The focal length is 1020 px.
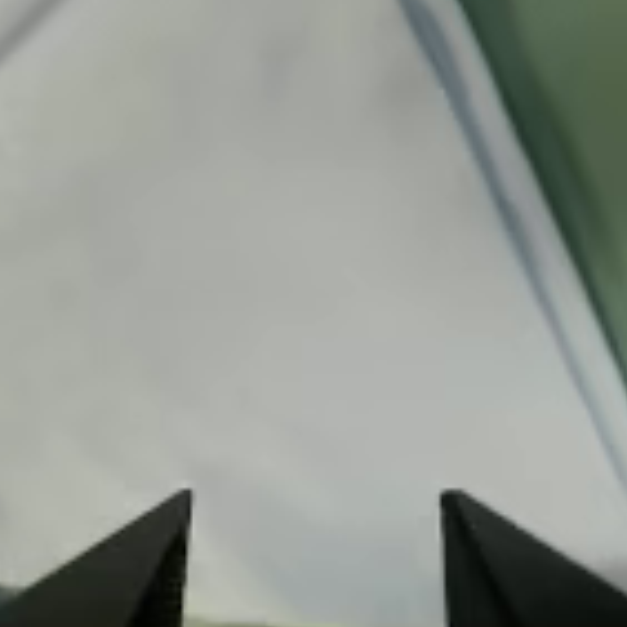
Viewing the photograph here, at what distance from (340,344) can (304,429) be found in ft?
0.127

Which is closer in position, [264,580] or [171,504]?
[171,504]

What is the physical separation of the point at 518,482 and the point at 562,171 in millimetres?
84

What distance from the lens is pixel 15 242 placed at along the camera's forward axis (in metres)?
0.351

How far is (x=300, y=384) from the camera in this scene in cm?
28.6

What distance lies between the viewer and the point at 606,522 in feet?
0.769

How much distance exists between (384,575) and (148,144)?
5.64 inches

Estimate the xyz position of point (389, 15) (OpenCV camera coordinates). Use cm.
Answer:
(1.6, -6.2, 21.2)

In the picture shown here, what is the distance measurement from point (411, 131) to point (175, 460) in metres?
0.172

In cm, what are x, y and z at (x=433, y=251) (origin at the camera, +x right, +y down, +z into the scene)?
(2.7, -1.4, 23.1)

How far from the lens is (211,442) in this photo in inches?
13.10

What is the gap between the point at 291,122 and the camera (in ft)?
0.799

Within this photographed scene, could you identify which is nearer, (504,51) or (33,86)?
(504,51)

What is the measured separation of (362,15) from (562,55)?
47 mm

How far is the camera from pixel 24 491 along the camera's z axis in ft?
1.440

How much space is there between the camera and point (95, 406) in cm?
36.7

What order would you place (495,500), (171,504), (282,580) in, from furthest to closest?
(282,580), (495,500), (171,504)

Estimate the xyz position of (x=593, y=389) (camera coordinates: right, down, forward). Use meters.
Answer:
(0.060, 0.016, 0.219)

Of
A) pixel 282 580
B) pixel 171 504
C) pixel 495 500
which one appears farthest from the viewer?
pixel 282 580

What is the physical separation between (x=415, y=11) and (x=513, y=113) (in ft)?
0.094

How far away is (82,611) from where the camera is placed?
13.7 centimetres

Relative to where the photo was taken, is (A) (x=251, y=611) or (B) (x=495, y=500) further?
(A) (x=251, y=611)

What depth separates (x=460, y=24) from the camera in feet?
0.654
